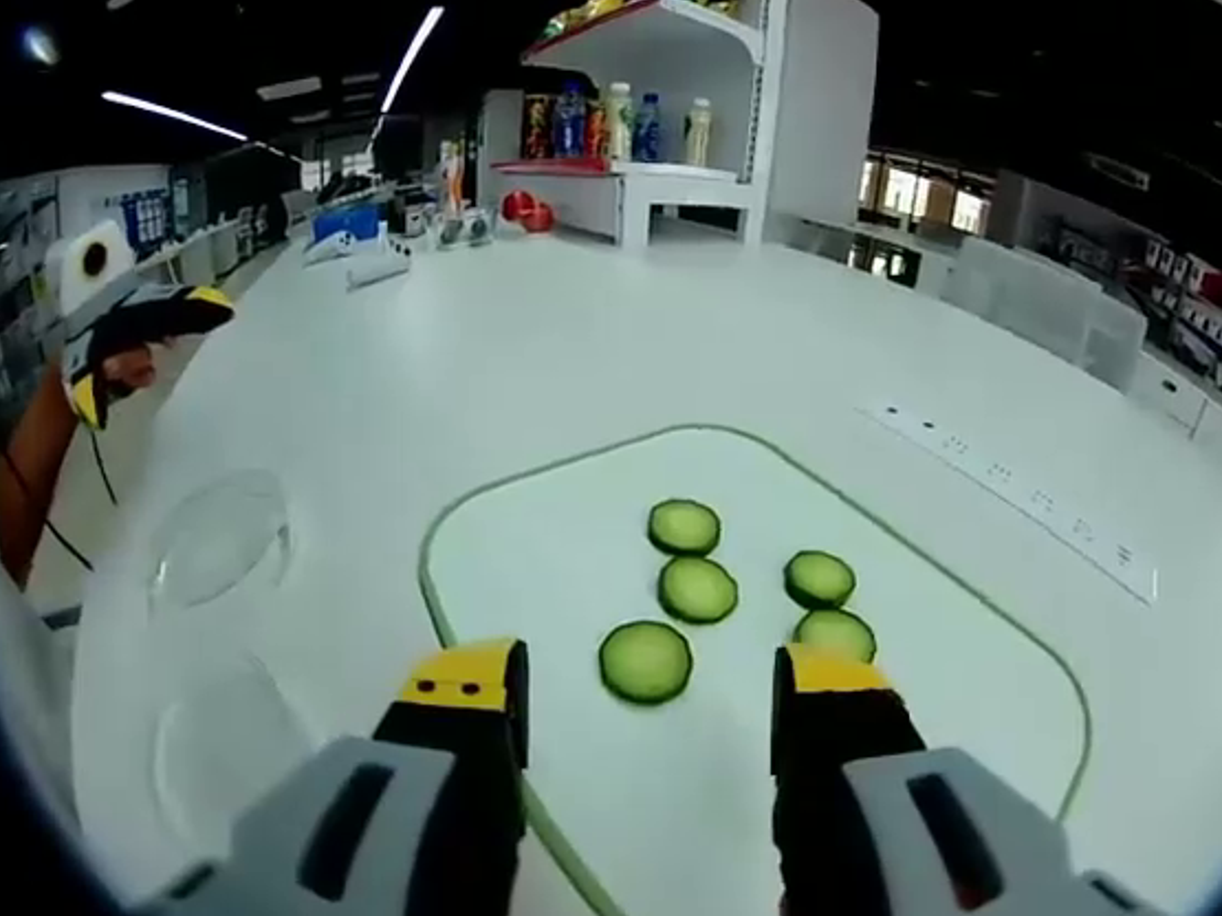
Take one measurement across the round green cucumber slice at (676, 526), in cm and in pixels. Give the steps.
True size ≈ 3.2 cm
Edge pixels: (648, 526), (718, 526)
Size in pixels = 718 - 648 = 70 px
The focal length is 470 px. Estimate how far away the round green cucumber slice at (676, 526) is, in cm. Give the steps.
Distance = focal length × true size / size in pixels = 470 × 3.2 / 70 = 21.5 cm
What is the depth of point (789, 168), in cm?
232.5
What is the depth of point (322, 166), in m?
4.371
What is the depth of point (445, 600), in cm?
16.1
